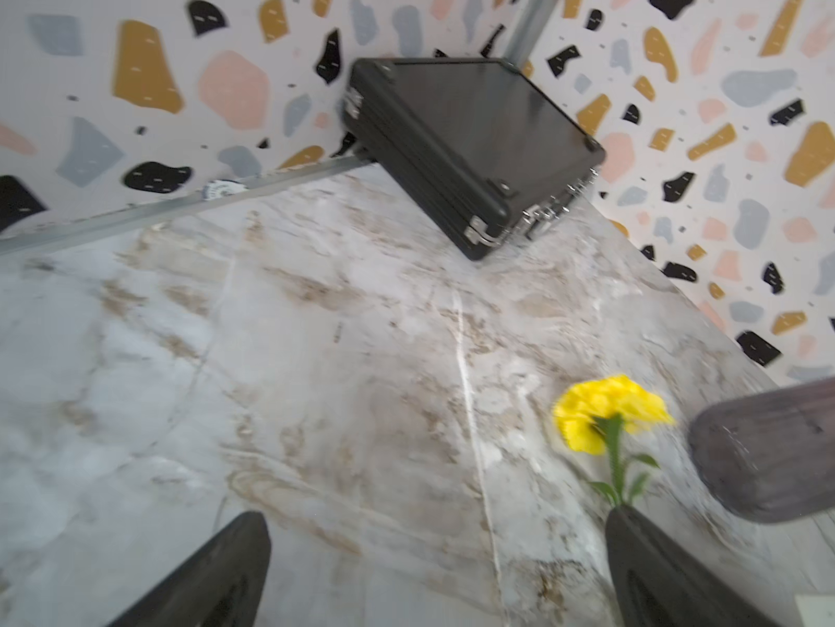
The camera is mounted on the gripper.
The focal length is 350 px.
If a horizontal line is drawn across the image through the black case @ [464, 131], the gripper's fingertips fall below it.
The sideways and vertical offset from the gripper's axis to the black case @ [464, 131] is 27 mm to the right and 91 mm up.
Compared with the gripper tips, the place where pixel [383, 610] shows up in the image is lower.
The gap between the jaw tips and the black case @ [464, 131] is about 322 mm.
